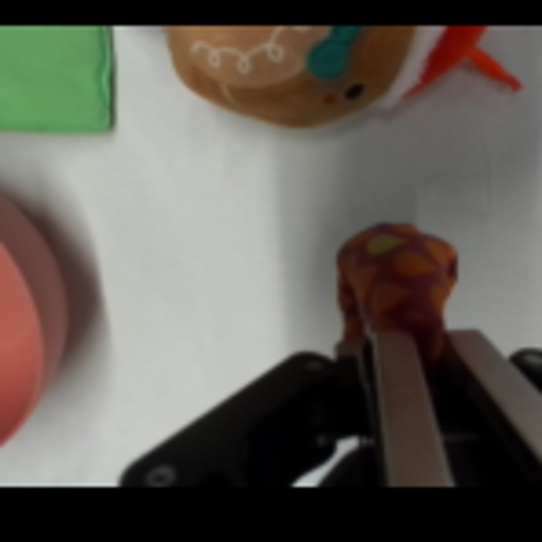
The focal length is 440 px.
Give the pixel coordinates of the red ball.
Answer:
(397, 276)

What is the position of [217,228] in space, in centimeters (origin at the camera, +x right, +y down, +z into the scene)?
(-3.0, -2.4, 25.3)

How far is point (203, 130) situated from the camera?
0.238 metres

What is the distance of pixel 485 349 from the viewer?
0.102 metres

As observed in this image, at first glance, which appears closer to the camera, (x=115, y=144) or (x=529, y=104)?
(x=529, y=104)

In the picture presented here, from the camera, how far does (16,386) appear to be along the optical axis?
277 millimetres

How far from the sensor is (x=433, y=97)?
0.216 m

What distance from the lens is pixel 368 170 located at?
0.231m

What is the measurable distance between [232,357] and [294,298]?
0.182 feet

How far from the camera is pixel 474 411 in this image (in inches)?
3.64

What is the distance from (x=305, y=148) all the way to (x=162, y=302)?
124 mm

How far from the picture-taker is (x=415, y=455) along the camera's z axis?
0.074 metres

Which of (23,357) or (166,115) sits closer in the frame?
(166,115)

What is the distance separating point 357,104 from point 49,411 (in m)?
0.276

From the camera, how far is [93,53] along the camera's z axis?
0.734 feet

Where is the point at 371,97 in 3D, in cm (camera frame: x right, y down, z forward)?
(4.1, -7.2, 17.8)

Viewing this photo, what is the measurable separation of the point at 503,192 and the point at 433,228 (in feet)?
0.132

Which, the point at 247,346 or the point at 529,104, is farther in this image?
the point at 247,346
